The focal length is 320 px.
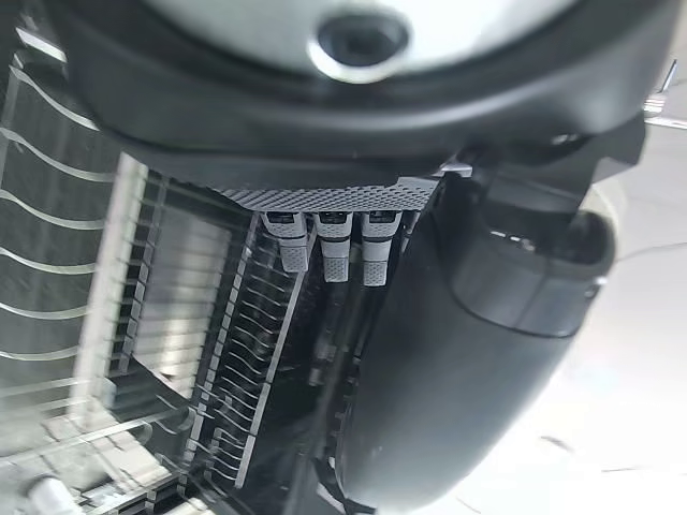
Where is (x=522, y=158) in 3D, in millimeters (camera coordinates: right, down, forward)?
(29, -20, 58)

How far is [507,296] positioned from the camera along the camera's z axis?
0.060m

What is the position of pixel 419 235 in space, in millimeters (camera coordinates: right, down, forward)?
(13, -8, 71)

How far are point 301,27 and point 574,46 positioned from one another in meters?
0.039

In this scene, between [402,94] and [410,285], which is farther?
[410,285]

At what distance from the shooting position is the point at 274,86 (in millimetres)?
51

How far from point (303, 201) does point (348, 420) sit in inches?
2.58

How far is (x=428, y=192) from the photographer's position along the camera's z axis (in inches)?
3.48

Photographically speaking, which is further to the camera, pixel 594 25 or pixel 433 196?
pixel 433 196

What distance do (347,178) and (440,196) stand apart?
0.020 meters

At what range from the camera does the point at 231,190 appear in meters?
0.073

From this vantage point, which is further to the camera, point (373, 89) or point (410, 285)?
point (410, 285)

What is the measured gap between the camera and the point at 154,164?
0.189ft

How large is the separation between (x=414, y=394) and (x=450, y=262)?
1.32 inches

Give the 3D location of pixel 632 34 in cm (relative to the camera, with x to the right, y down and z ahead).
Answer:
(3.8, -3.3, 4.4)

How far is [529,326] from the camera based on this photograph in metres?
0.061

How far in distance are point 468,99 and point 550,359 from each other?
0.052 metres

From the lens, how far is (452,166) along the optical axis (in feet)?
0.205

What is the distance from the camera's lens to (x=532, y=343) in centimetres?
6.3

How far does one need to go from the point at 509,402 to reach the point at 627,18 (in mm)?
69

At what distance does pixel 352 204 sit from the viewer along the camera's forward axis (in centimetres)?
9.9
